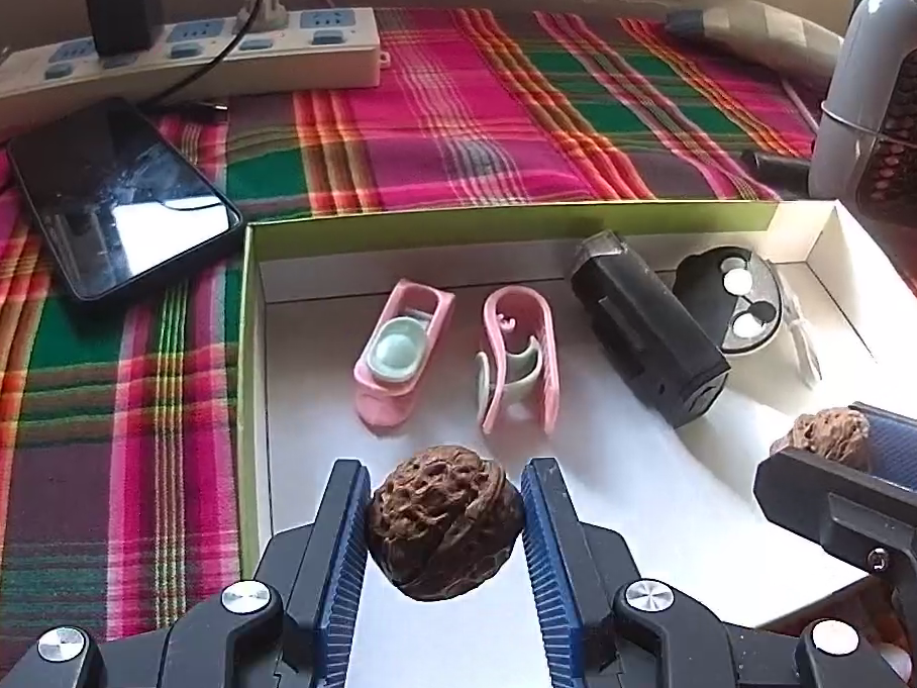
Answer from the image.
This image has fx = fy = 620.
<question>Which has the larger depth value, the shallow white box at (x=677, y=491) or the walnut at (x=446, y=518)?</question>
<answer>the shallow white box</answer>
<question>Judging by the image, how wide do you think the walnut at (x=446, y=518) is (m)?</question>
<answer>approx. 0.028 m</answer>
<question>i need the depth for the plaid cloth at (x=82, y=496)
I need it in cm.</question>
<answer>approx. 15.7 cm</answer>
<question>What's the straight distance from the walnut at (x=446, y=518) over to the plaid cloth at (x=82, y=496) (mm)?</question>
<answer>approx. 121 mm</answer>
